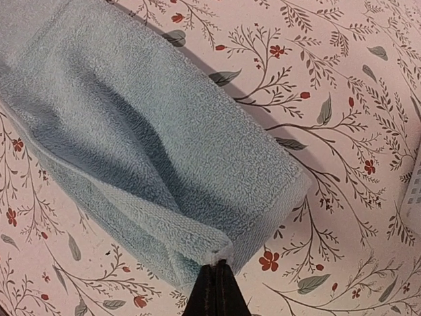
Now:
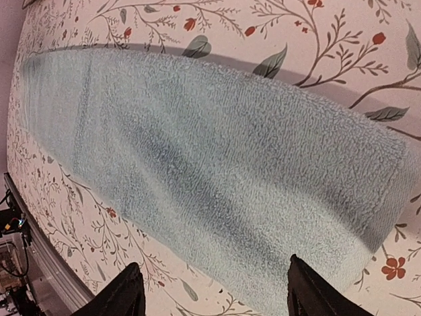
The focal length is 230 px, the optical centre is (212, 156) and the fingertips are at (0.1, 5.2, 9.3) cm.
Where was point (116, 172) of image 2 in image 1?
[46, 102]
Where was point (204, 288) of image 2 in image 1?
[90, 247]
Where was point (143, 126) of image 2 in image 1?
[97, 74]
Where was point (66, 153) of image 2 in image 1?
out of view
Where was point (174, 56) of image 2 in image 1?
[155, 33]
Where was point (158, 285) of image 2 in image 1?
[40, 236]
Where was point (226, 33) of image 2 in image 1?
[202, 39]
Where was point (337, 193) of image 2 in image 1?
[234, 187]
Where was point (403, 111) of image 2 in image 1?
[302, 146]
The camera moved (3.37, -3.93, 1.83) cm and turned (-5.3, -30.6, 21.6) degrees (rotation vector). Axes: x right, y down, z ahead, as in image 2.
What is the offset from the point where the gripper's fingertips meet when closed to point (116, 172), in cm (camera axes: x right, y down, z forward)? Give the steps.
Same point in image 1: (46, 102)
Lens distortion: too large to triangulate
Depth by eye ≈ 20.9 cm
Right of the camera ≈ -9.4 cm
Down from the camera ≈ 1.5 cm
Offset = (right, down, depth) − fingertips = (-9.4, 1.5, 20.9) − (0.1, 5.2, 9.3) = (-9.5, -3.7, 11.6) cm
Would closing now pinch that exact spot? no
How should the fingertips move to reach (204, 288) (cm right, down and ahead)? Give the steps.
Same point in image 1: (90, 247)
Lens distortion: large, but it mostly cancels out here
Without the rotation = (90, 247) rotated by (5.3, 30.6, -21.6) degrees = (254, 229)
Disparity in y = 229 − 288 = -59 px
Pixels from centre = 229 − 156 = 73 px
Depth = (focal length × move down − pixels from centre × move ahead) / disparity = (230 × (-3.93) − 73 × 1.83) / (-59) = (-903.9 − 133.59) / (-59) = -1037.49 / (-59) = 17.6 cm
Right of the camera ≈ -0.8 cm
Down from the camera ≈ 11.4 cm
Offset = (right, down, depth) − fingertips = (-0.8, 11.4, 17.6) − (0.1, 5.2, 9.3) = (-0.9, 6.2, 8.3) cm
Would closing now pinch that exact spot? no
